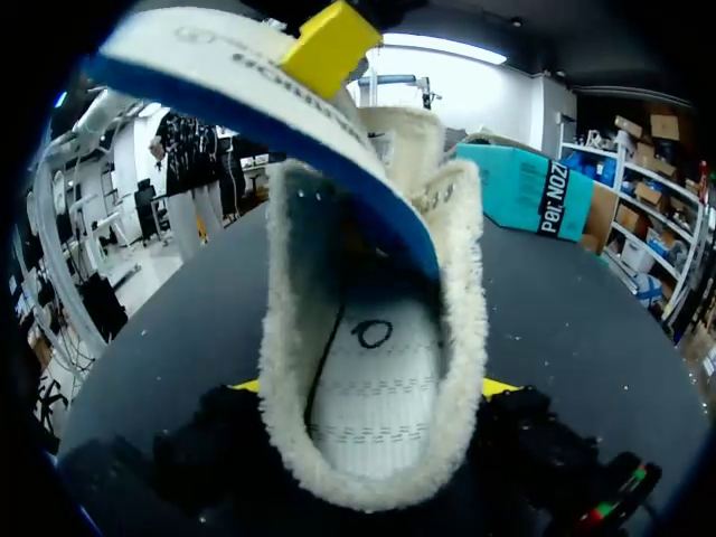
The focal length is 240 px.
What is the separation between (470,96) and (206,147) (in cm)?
322.8

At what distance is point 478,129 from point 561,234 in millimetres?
3208

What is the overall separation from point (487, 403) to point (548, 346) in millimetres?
115

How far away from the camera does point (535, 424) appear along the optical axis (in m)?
0.050

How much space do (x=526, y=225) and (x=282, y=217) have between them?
1.367 feet

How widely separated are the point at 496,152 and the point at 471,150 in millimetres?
144

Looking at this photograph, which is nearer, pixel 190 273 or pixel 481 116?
pixel 190 273

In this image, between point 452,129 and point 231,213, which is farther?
point 452,129

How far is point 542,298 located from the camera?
0.189m

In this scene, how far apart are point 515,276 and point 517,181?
206 millimetres

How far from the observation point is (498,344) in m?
0.143

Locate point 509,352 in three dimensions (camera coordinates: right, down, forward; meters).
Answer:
(0.093, 0.046, 0.136)

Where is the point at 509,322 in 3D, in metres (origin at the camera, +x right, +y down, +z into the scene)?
(0.107, 0.029, 0.161)

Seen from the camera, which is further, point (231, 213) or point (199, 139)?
point (231, 213)

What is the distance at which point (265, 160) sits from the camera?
2.526 meters

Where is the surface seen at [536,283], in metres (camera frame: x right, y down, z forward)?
(0.178, -0.002, 0.211)

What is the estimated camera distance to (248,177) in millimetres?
2133

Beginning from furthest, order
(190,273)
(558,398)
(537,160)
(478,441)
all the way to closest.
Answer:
(537,160) → (190,273) → (558,398) → (478,441)

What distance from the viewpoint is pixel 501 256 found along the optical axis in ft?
0.856

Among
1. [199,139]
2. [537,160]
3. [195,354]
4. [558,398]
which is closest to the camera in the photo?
[558,398]

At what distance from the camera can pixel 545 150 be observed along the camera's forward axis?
2.430 metres

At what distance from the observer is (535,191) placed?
312 millimetres

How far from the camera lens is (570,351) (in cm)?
13.0
